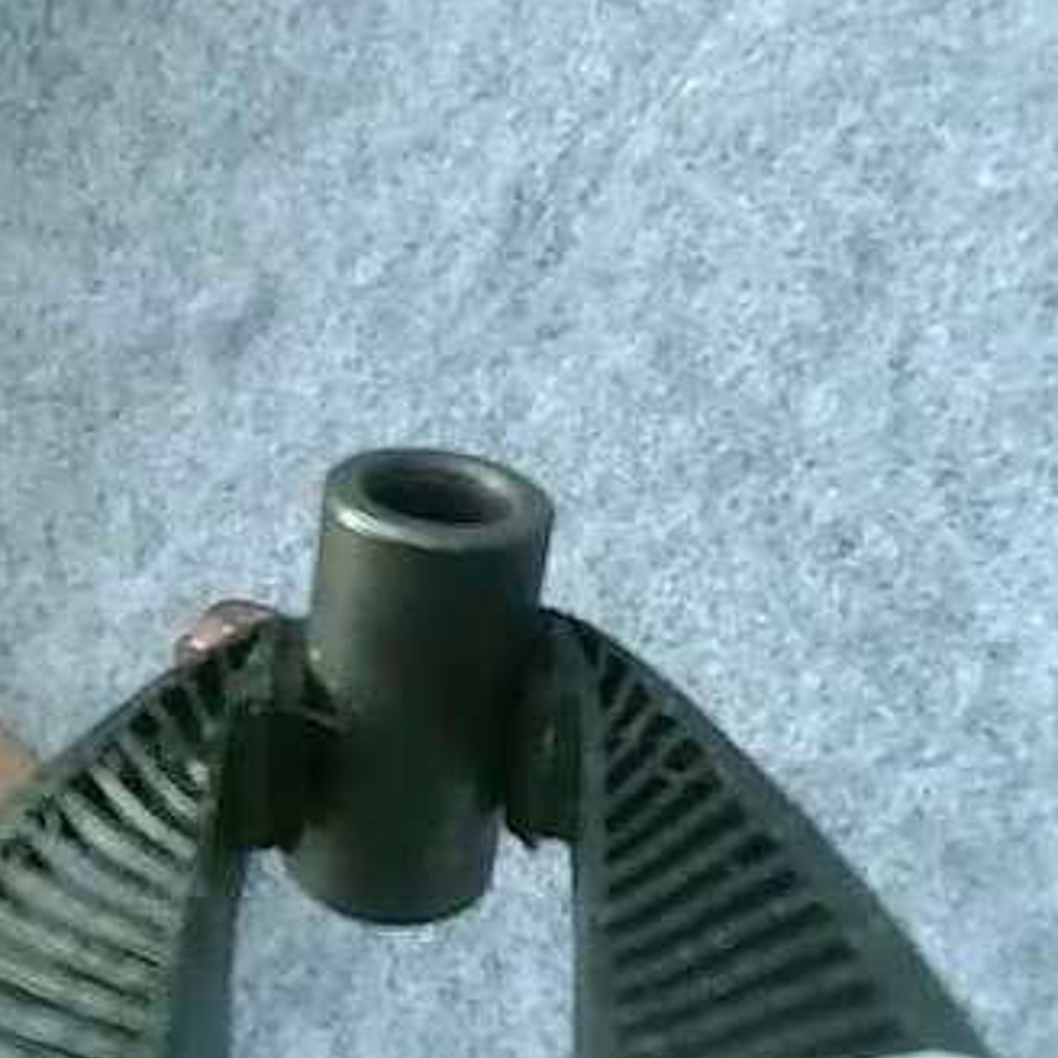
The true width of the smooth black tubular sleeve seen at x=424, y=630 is 16 mm.
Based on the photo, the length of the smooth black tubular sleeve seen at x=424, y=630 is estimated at 39 mm.
